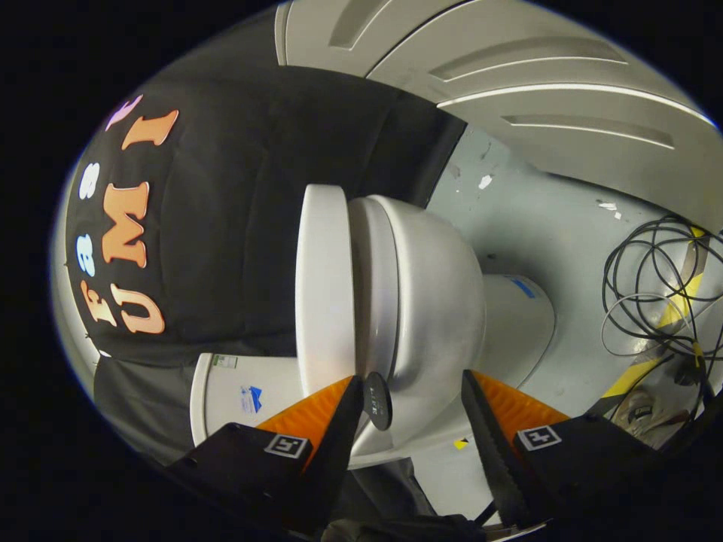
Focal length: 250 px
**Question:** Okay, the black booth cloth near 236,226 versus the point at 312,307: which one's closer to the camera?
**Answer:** The point at 312,307

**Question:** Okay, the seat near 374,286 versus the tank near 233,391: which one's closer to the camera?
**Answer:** The seat

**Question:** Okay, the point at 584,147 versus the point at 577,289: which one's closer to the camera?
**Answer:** The point at 584,147

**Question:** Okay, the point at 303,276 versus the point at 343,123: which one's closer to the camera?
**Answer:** The point at 303,276

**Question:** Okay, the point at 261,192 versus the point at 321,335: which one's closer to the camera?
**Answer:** The point at 321,335

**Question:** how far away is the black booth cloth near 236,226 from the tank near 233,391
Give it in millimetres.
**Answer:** 719mm

